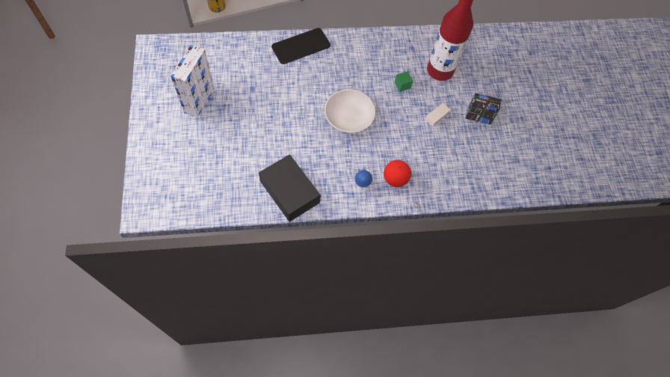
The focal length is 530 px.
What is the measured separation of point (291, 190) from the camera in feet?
4.05

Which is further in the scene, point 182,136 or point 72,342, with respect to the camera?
point 72,342

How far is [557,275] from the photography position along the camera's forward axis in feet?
4.66

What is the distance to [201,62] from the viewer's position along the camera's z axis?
1.27 metres

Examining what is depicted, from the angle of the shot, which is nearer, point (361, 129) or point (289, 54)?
point (361, 129)

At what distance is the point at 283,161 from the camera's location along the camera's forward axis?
126.7 centimetres

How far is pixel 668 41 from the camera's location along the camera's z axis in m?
1.56

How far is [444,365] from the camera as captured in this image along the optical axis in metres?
1.86

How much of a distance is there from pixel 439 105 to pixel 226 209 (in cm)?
60.8

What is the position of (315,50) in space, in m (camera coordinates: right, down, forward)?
(-0.053, -0.380, 1.464)

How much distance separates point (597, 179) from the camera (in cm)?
134.7

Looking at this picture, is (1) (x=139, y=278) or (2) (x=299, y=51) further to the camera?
(2) (x=299, y=51)

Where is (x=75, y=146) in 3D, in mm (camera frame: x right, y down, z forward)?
(-1047, -171, 2148)

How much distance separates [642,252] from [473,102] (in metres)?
0.54

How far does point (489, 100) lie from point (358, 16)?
1.35 meters

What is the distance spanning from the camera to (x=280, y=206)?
1241 millimetres

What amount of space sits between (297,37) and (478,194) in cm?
65.4
